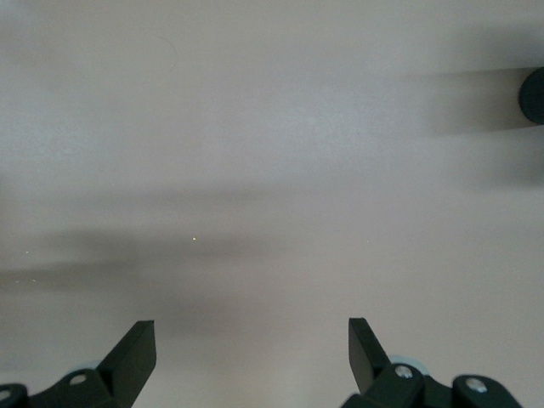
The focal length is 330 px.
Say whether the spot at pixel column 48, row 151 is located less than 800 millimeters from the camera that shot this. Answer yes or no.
yes
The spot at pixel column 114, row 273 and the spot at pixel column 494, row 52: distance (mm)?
About 766 millimeters, straight-line.
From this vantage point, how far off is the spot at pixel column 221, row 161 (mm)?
Estimated at 574 millimeters.
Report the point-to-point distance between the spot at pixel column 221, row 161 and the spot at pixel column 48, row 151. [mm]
305 millimeters or so.
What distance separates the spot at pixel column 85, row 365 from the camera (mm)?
The spot at pixel column 85, row 365 sits about 635 millimeters away.
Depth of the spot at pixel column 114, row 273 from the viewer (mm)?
Somewhere near 608 millimeters.
